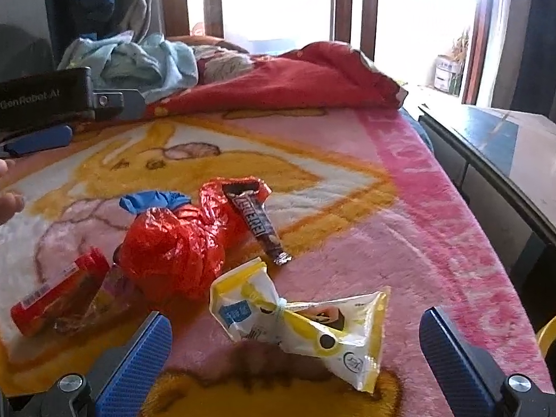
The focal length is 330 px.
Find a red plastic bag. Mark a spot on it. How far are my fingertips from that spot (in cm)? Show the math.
Where the fingertips would meet: at (293, 320), depth ≈ 12.9 cm
Red plastic bag: at (171, 252), depth ≈ 19.7 cm
Forward = object depth - fingertip depth = 19.7 - 12.9 = 6.8 cm
Right of the fingertips ≈ -7.6 cm
Down from the fingertips ≈ -2.2 cm
Straight-line distance = sqrt(forward^2 + right^2 + down^2) = sqrt(6.8^2 + (-7.6)^2 + (-2.2)^2) = 10.4 cm
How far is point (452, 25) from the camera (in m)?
2.08
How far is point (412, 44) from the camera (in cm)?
239.4
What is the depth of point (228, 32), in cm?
140.4
